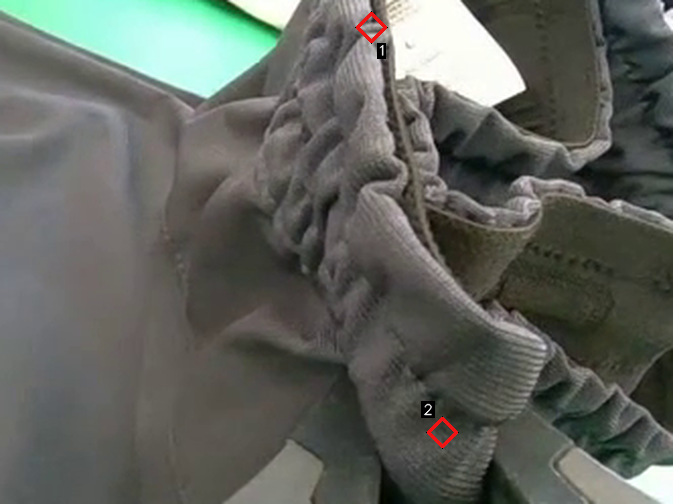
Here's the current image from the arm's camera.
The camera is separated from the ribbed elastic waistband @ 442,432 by 7.2 cm.
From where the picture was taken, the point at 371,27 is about 10.2 cm away.
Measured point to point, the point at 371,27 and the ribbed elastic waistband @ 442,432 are 6.3 cm apart.
